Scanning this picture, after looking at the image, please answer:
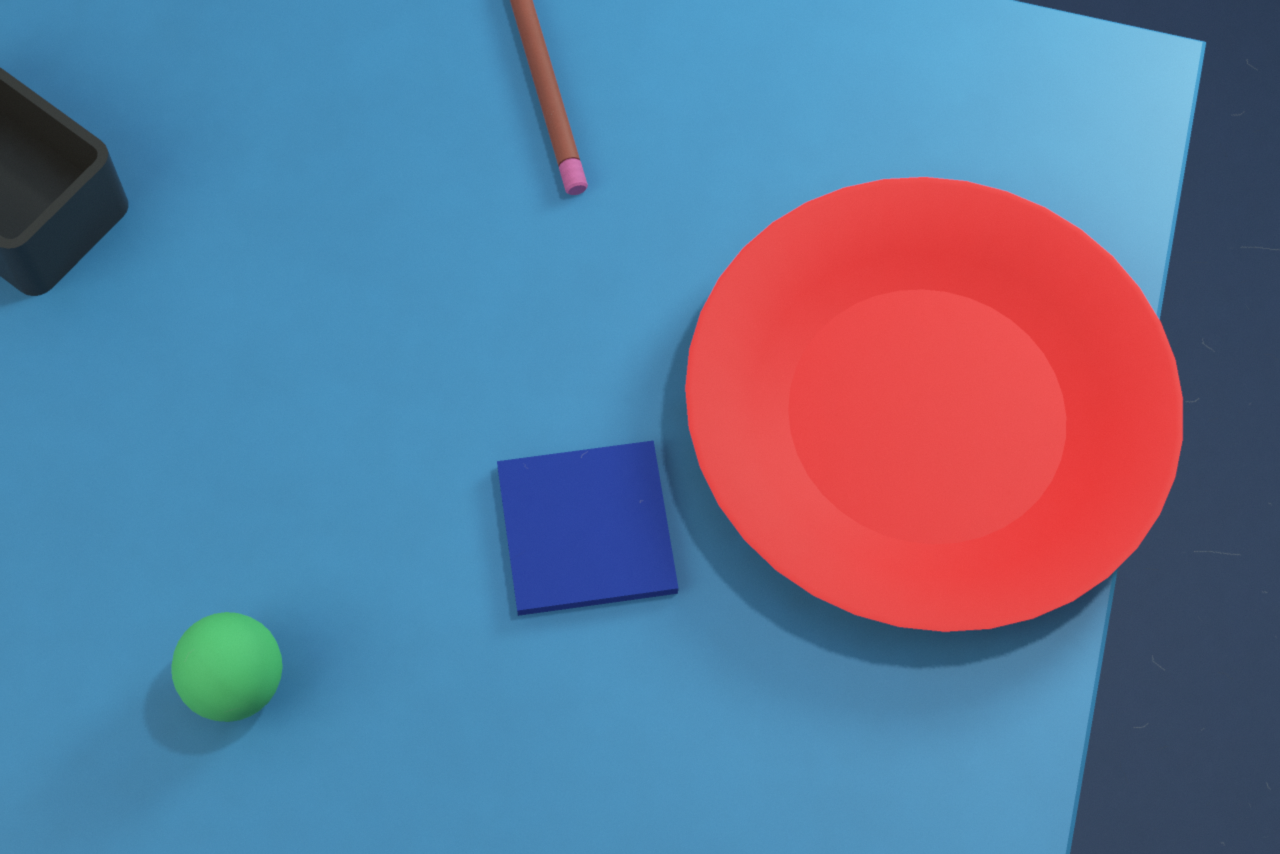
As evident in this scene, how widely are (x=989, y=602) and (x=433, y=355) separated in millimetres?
258

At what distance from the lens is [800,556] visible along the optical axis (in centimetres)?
86.6

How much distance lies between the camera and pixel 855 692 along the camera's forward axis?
2.832ft

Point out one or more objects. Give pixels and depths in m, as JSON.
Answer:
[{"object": "plate", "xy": [934, 404], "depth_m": 0.910}]

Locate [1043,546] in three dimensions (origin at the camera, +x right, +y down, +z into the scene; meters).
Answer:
(0.166, 0.049, 0.878)

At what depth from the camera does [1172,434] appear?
885mm

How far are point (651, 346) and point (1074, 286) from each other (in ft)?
0.604

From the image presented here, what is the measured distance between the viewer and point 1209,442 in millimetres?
1694

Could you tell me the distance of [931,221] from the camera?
3.056ft

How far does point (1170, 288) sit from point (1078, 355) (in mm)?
871

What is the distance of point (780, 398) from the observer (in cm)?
90.8

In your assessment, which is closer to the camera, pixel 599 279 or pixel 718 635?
pixel 718 635

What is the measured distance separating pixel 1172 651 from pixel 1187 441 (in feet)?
0.578

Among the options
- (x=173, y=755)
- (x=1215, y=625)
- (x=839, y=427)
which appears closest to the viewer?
(x=173, y=755)

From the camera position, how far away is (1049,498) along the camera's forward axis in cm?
89.3

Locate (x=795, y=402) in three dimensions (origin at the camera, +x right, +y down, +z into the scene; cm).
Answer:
(6.6, -1.0, 90.9)

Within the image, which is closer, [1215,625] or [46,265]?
[46,265]

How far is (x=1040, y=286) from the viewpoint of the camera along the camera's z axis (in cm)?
92.6
